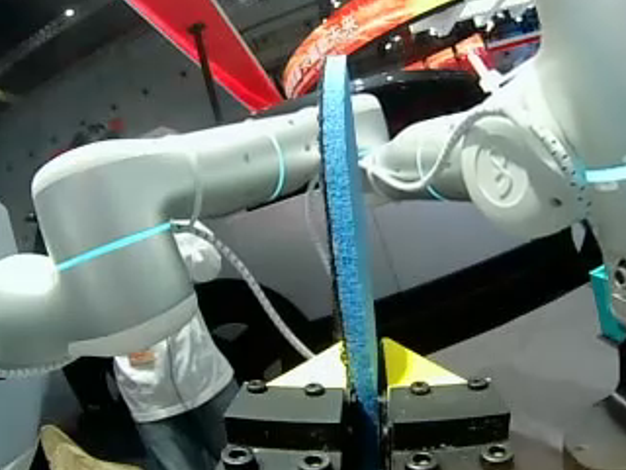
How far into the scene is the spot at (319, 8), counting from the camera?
The camera is 6.44 metres from the spot at (319, 8).
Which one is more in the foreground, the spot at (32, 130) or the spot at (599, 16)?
The spot at (599, 16), by the look of it.
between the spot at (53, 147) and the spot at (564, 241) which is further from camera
The spot at (53, 147) sits farther back.
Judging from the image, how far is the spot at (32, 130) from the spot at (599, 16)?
Close to 7.99 metres.
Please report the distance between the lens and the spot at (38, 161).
5.95 metres.
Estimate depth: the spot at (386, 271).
I'd estimate 2.65 metres.
